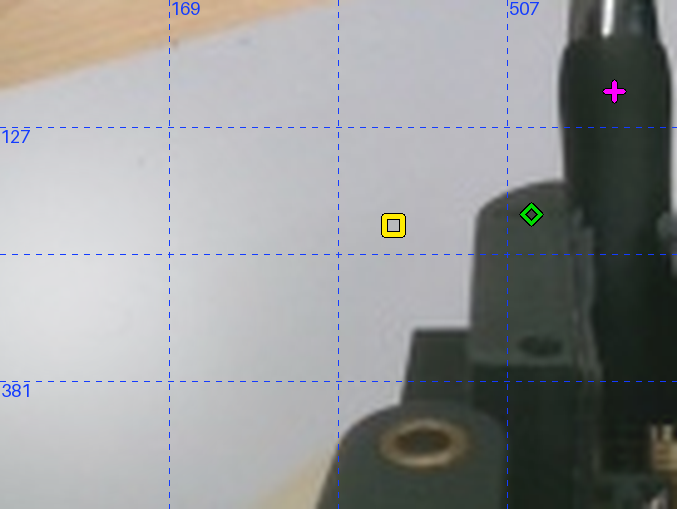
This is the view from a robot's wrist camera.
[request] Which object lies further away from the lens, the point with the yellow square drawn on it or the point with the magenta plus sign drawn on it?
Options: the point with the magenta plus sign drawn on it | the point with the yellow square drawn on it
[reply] the point with the yellow square drawn on it
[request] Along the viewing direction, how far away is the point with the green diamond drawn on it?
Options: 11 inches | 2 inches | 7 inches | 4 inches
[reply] 4 inches
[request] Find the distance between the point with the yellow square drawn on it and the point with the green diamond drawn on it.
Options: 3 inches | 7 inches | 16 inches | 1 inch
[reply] 7 inches
